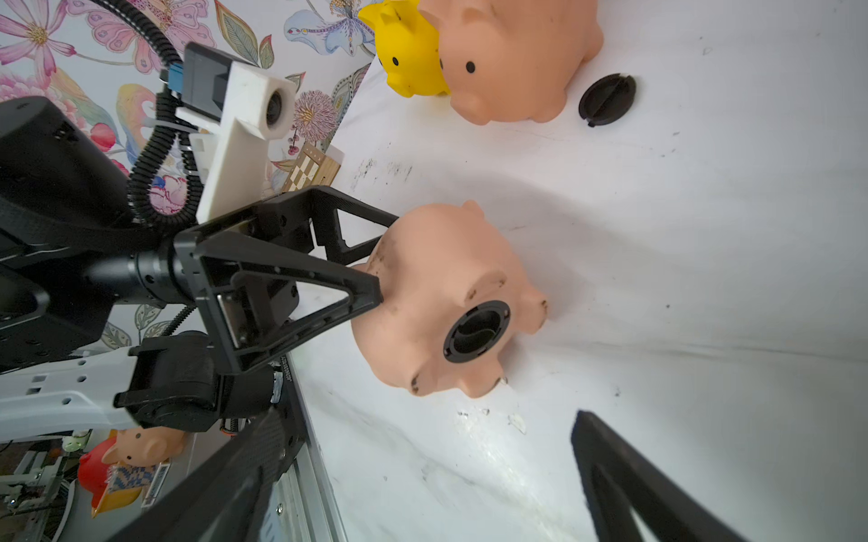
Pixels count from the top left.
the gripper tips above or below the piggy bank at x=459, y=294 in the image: below
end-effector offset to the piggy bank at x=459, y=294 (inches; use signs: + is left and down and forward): (-1, -1, 2)
